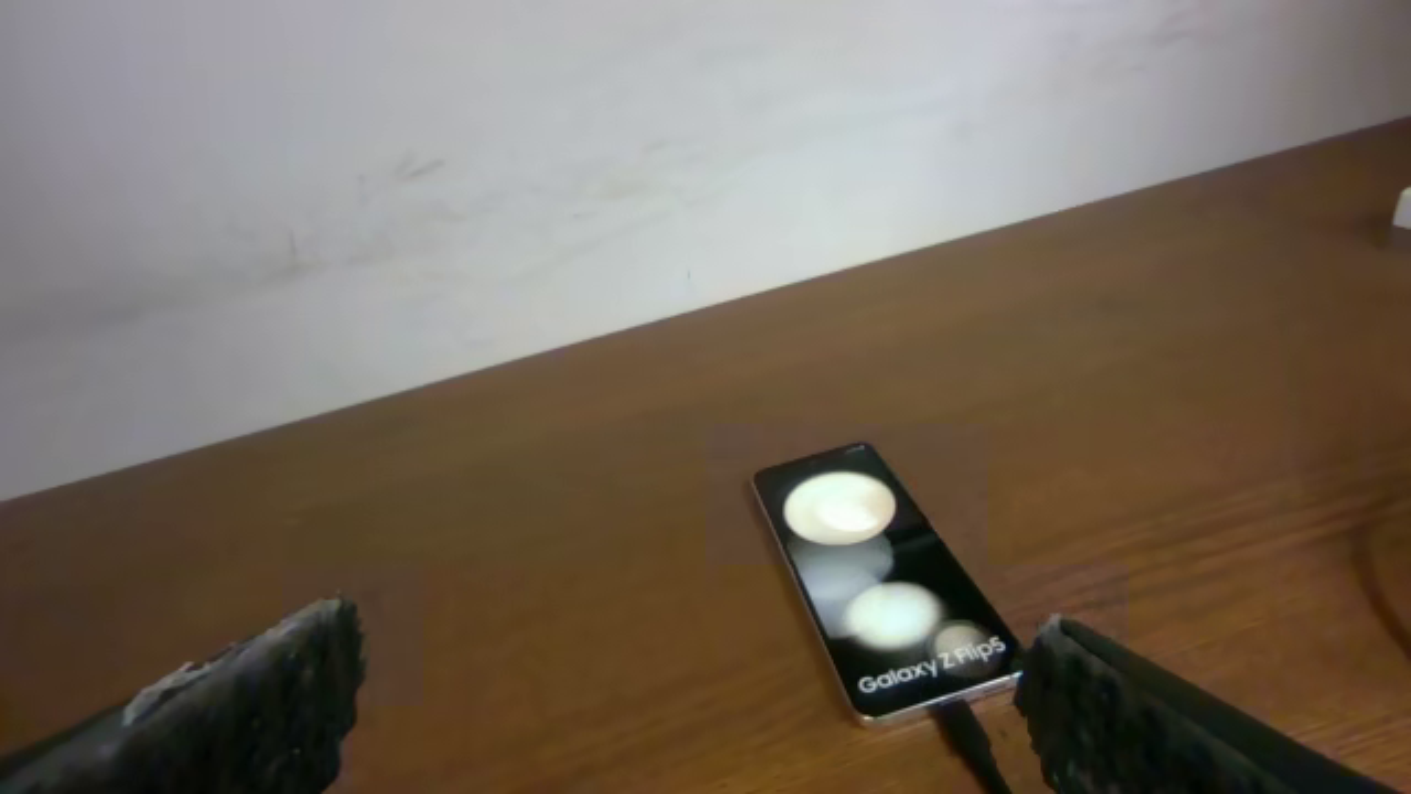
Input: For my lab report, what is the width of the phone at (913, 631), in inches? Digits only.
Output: 2.8
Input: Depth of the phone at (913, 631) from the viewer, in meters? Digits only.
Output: 0.290
